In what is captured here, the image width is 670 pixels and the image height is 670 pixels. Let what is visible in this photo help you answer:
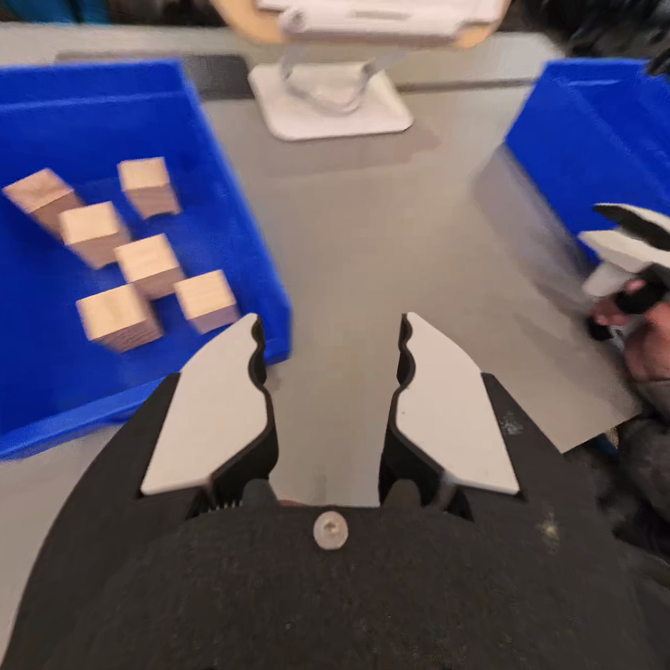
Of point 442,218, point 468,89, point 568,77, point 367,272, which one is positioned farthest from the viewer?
point 468,89

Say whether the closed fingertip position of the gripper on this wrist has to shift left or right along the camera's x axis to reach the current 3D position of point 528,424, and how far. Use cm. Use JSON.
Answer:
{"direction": "right", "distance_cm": 5.1}

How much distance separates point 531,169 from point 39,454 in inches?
26.81

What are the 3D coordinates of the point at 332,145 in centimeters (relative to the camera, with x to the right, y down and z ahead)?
(-0.4, -27.4, 40.7)

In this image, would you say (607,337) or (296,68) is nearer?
(607,337)

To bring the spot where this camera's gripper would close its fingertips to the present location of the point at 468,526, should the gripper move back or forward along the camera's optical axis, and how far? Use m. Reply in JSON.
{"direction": "back", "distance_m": 0.094}

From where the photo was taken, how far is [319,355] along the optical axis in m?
0.29

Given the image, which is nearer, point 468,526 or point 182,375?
point 468,526

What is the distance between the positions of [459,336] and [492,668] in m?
0.31

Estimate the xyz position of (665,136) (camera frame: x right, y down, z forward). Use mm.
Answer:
(501, -301, 426)

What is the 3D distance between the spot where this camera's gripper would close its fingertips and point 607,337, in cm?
38.4

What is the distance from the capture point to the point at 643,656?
0.131 ft

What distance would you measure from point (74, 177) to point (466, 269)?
1.523 feet

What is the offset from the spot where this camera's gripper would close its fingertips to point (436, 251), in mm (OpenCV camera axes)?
(132, -98, 220)

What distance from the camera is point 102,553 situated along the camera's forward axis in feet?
0.16

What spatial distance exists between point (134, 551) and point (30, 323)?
0.30 metres

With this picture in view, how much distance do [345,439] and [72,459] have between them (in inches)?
8.79

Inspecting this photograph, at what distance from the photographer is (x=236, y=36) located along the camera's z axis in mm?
468

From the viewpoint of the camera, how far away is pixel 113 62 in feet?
0.82

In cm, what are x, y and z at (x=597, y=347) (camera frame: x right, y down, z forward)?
(32.4, 1.5, 34.7)

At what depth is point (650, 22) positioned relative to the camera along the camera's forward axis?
2523mm

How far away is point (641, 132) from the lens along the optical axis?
449 mm

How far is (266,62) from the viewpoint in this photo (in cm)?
45.4

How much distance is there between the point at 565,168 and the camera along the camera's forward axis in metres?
0.39

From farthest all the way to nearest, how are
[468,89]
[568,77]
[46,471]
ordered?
[468,89] > [568,77] > [46,471]

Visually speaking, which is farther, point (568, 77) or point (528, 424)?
point (568, 77)

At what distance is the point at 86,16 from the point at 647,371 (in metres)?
2.32
